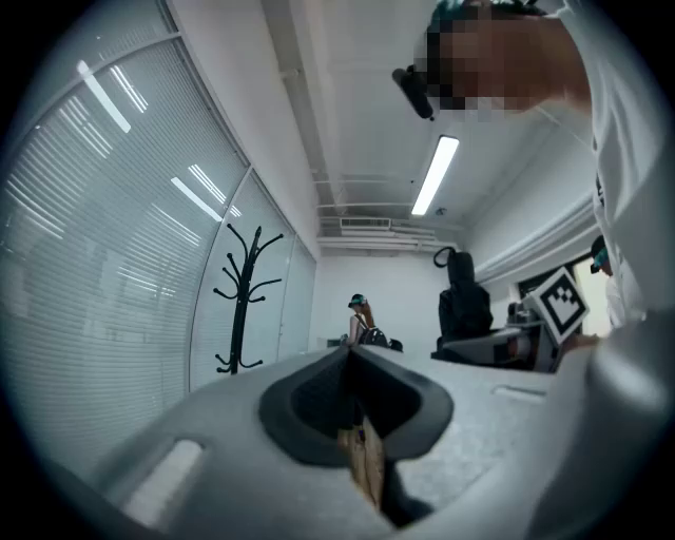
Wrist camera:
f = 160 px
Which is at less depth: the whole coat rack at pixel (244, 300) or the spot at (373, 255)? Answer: the whole coat rack at pixel (244, 300)
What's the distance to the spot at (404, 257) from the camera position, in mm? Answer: 3668 millimeters
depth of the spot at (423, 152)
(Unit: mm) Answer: 1957 millimeters
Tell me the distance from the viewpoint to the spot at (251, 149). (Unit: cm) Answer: 117.9 centimeters
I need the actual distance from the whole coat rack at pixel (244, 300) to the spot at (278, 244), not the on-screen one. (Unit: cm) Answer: 122.2 centimeters
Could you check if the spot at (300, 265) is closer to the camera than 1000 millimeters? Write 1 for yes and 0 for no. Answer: 0
